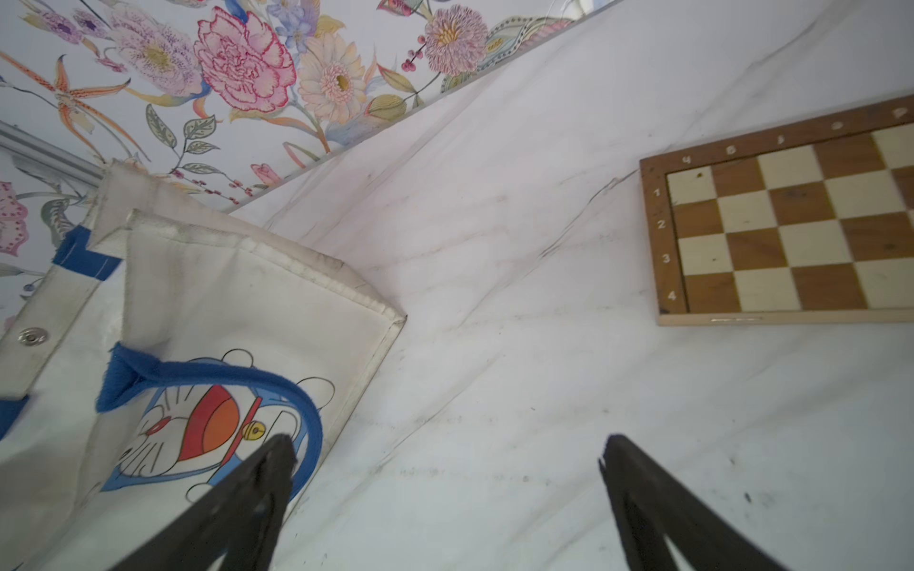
Is the gripper to the left of the wooden chessboard at pixel (782, 209) in the image? Write 1 for yes and 0 for no.
1
How big a vertical shift, in the gripper's frame, aims the gripper at the wooden chessboard at pixel (782, 209)?
32 mm up
How far ahead of the fingertips, along the gripper's axis, is the wooden chessboard at pixel (782, 209)?
roughly 137 mm
